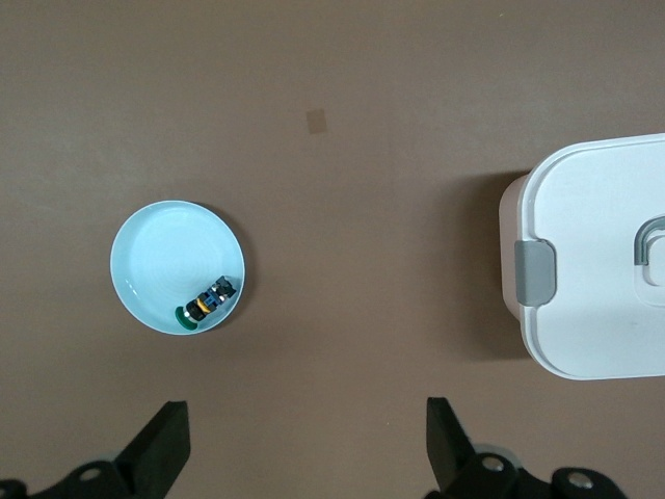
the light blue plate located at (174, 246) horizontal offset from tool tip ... left 0.213m
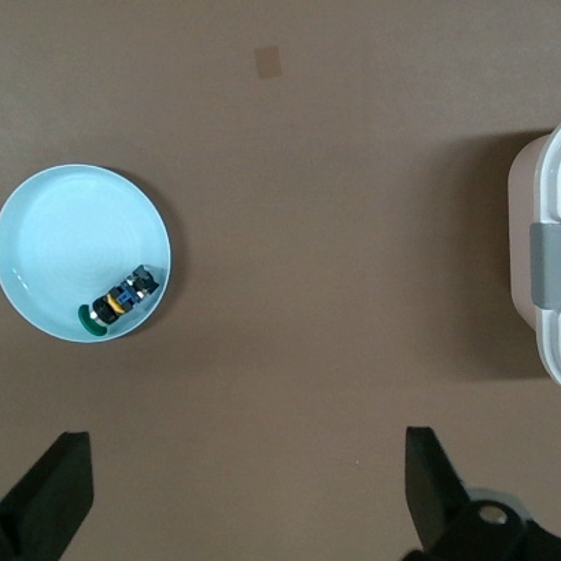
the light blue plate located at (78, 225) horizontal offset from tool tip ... left 0.205m
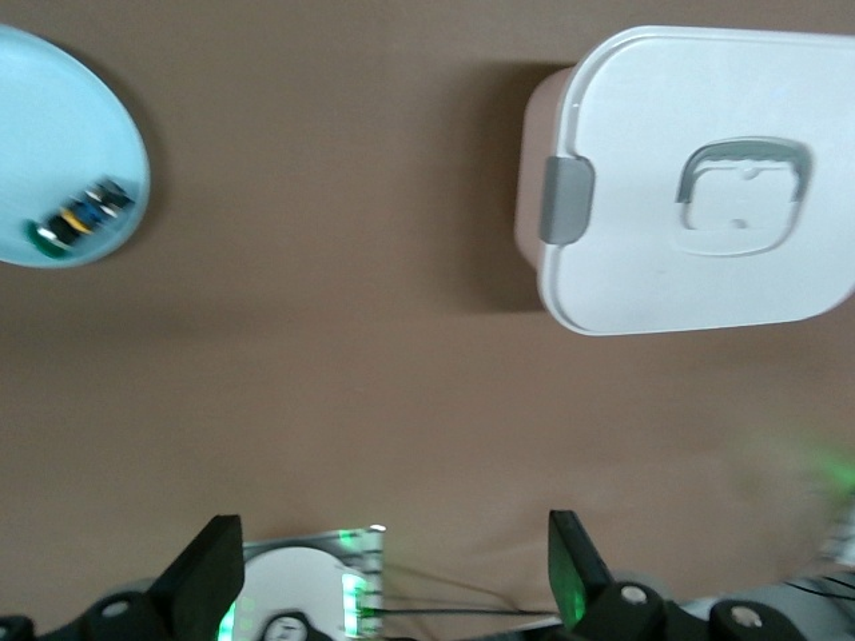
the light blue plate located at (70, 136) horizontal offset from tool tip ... left 0.291m
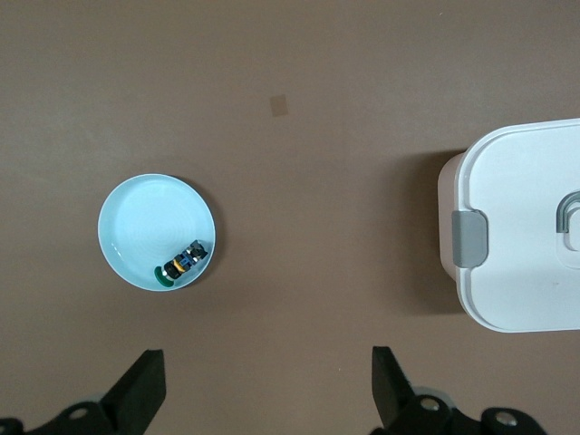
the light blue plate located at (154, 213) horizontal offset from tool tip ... left 0.208m
